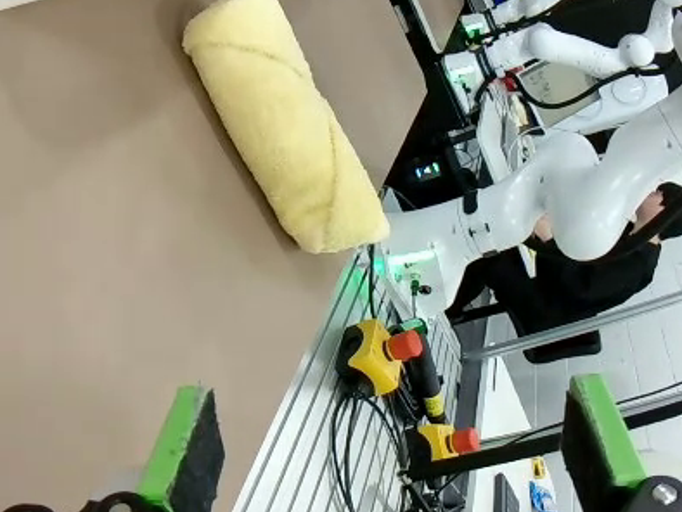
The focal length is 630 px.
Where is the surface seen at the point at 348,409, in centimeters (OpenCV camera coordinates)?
(0.9, 20.1, 80.6)

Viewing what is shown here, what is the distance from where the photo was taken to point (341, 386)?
2.672ft

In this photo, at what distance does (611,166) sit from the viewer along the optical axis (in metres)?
0.857

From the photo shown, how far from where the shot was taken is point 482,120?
7.280ft

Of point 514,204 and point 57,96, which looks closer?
point 57,96

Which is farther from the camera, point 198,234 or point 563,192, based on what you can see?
point 563,192

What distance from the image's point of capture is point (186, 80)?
440mm

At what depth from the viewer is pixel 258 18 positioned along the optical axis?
43.0 centimetres

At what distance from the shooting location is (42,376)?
0.272 metres

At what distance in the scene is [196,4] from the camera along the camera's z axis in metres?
0.478

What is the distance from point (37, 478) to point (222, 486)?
0.434 ft

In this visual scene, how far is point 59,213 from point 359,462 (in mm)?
587

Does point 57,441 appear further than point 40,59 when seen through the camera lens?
No

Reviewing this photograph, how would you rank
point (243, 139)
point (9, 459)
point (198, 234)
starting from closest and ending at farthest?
point (9, 459)
point (198, 234)
point (243, 139)

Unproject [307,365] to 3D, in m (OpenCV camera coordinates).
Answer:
(-0.042, 0.135, 0.763)

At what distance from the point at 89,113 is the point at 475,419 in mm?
999

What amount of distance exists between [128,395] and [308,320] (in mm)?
209

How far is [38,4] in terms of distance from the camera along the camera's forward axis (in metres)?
0.321

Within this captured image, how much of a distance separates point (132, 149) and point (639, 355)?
314.8 centimetres

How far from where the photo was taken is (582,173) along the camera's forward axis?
0.898 meters

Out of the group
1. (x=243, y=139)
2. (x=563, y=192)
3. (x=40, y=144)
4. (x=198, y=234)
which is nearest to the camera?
(x=40, y=144)

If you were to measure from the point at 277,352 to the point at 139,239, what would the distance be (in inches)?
5.59

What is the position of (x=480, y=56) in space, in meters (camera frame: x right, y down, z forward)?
(0.502, -0.725, 2.163)
